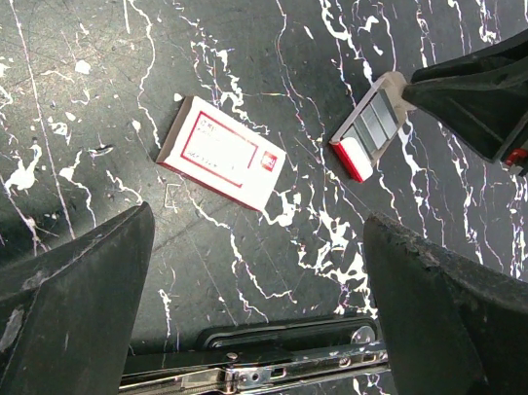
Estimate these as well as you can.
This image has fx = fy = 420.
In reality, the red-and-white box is 1.5 inches wide.
